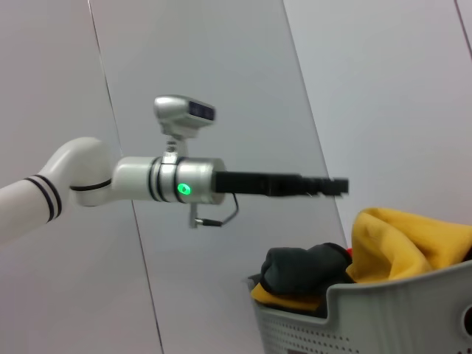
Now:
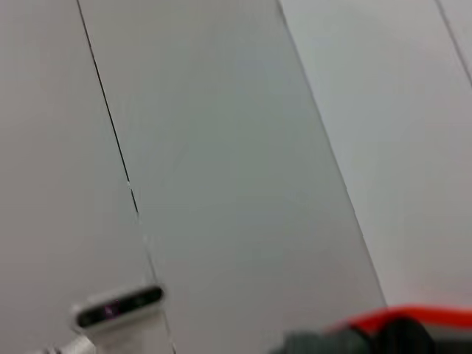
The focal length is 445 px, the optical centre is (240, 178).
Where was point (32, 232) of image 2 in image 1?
[3, 128]
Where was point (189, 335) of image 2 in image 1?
[156, 245]
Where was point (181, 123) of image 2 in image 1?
[163, 44]
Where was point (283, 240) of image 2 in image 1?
[253, 168]
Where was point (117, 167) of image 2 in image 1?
[95, 77]
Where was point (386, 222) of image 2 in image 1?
[350, 156]
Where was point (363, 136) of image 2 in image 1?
[337, 74]
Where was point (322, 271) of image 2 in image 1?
[286, 200]
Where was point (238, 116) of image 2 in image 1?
[219, 47]
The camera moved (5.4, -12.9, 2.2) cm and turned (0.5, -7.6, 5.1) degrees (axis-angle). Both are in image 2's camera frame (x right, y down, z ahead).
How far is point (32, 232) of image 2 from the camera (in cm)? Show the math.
In image 1: (3, 128)
Lens distortion: small
Without the rotation = (3, 128) rotated by (-0.5, 7.6, -5.1) degrees = (71, 152)
Disparity in y = 152 − 232 = -80 px
Pixels from centre = 152 − 178 = -26 px
Depth = (focal length × move down − pixels from centre × move ahead) / disparity = (445 × (-12.9) − (-26) × 2.2) / (-80) = (-5740.5 − (-57.2)) / (-80) = -5683.3 / (-80) = 71.0 cm
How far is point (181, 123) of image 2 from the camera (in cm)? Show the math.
In image 1: (163, 44)
Lens distortion: small
Without the rotation = (163, 44) rotated by (-0.5, 7.6, -5.1) degrees = (212, 55)
Disparity in y = 55 − 123 = -68 px
Pixels from centre = 55 − 178 = -123 px
Depth = (focal length × move down − pixels from centre × move ahead) / disparity = (445 × (-12.9) − (-123) × 2.2) / (-68) = (-5740.5 − (-270.6)) / (-68) = -5469.9 / (-68) = 80.4 cm
